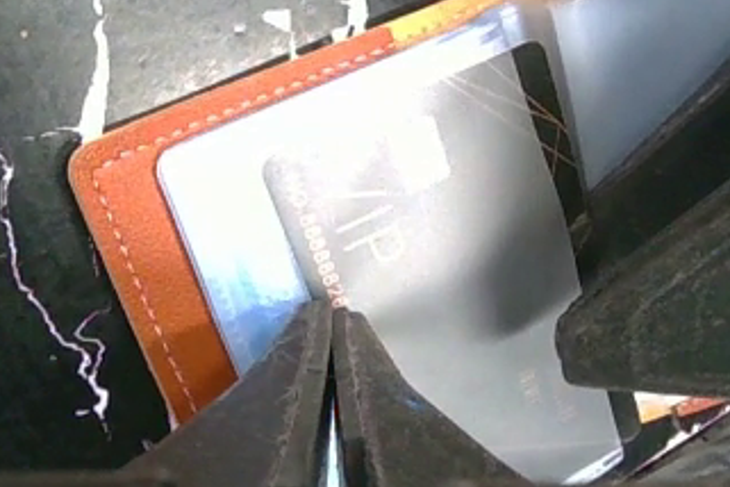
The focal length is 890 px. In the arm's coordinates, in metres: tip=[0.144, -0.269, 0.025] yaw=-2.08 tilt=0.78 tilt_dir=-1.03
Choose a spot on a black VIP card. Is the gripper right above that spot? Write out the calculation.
Black VIP card: at (426, 219)
Spot straight below the gripper: (300, 310)
Offset right in the image ≈ 0.018 m
Offset up in the image ≈ 0.017 m
Image right, in the arm's axes = (cos(yaw), sin(yaw)) = (cos(-2.08), sin(-2.08)) = (-0.487, -0.873)
Image up, in the arm's axes = (-sin(yaw), cos(yaw)) = (0.873, -0.487)
Move = offset right × image right + offset up × image up = 0.018 × (-0.487, -0.873) + 0.017 × (0.873, -0.487) = (0.006, -0.024) m
Goal = tip + move = (0.144, -0.269) + (0.006, -0.024) = (0.150, -0.293) m
Distance to move = √(0.006² + (-0.024)²) = 0.025 m
Lined up (within 0.02 m)? 0.025 ≥ 0.02, so no
